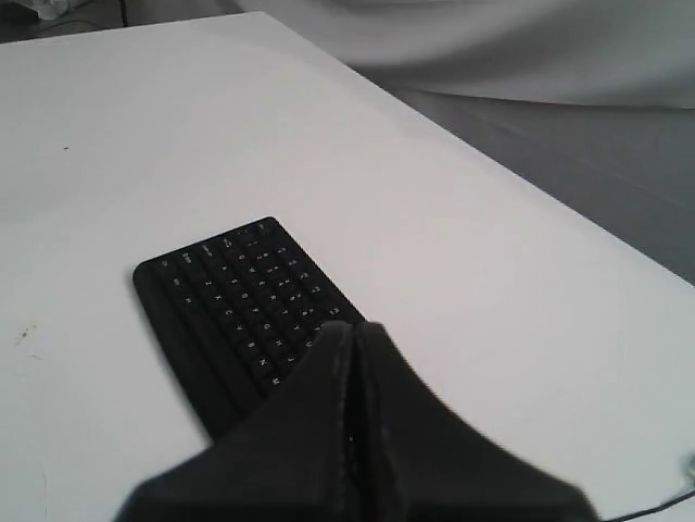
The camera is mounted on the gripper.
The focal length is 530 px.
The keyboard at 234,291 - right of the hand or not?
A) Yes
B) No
B
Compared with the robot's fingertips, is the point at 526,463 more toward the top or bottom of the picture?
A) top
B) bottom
B
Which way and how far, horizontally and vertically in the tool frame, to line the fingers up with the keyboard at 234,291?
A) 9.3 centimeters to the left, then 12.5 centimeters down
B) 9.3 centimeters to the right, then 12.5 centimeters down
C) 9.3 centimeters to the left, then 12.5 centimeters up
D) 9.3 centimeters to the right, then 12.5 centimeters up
A
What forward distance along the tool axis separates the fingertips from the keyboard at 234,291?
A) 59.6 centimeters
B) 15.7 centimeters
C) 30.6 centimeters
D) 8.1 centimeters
C
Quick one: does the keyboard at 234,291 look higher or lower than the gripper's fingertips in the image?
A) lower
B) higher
B
